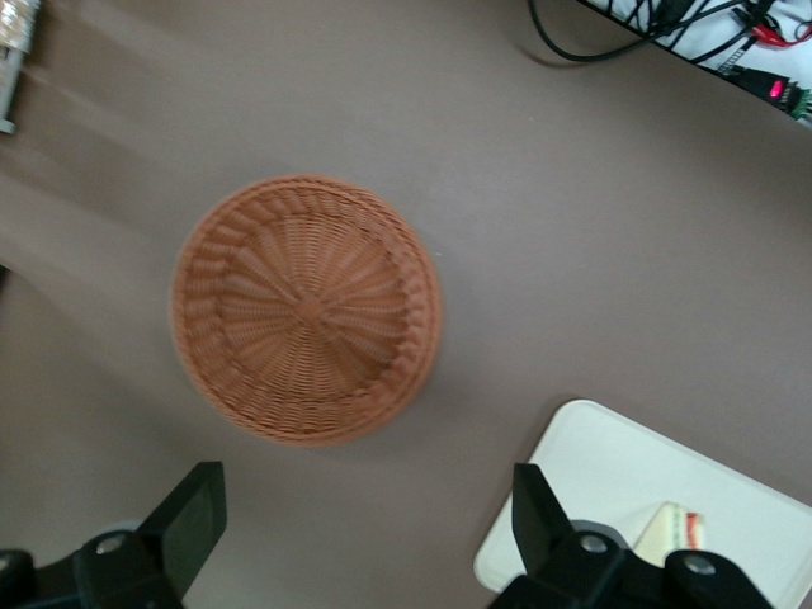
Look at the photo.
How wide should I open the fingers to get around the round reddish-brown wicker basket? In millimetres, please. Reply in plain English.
The estimated width of the round reddish-brown wicker basket is 291 millimeters.
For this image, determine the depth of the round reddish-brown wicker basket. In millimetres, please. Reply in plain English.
Looking through the camera, the round reddish-brown wicker basket is about 567 millimeters away.
